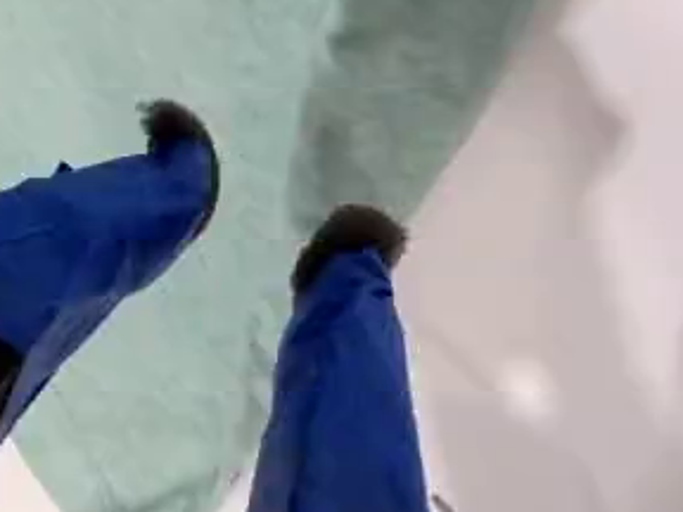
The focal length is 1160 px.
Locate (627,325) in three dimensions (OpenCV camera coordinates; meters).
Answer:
(0.069, 0.017, 0.282)

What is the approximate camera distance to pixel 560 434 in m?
0.29

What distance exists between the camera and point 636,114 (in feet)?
0.87

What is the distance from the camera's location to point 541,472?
0.30 metres

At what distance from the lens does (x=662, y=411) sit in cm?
28.3

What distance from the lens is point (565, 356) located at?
11.43 inches

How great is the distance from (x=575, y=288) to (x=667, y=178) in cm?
3.5

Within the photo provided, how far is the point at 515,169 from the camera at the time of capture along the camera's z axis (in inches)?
11.20

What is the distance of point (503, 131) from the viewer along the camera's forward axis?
11.19 inches

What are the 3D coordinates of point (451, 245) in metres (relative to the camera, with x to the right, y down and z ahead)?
(0.028, -0.003, 0.296)

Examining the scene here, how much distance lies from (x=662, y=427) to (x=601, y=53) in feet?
0.30

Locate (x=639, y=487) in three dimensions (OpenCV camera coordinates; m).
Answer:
(0.074, 0.057, 0.289)

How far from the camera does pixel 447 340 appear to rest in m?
0.30

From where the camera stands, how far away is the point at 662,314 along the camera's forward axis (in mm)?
277

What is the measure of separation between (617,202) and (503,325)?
0.04 meters
